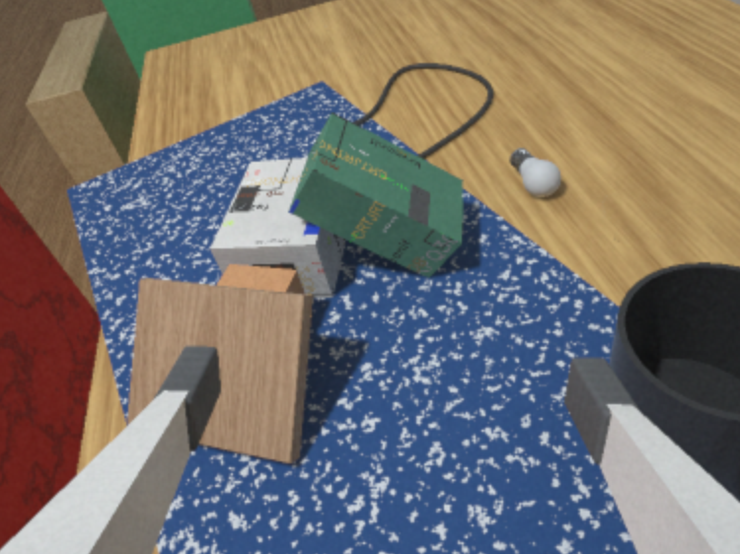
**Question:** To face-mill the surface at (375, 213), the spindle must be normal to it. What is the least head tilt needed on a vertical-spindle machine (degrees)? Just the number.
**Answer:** 89

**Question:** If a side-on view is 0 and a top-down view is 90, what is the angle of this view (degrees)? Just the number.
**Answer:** 45

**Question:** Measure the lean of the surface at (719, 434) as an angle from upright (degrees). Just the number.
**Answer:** 0

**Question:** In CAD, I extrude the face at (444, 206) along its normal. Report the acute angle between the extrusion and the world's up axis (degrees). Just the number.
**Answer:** 38

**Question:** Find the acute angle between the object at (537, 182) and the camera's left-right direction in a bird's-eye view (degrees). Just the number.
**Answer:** 71

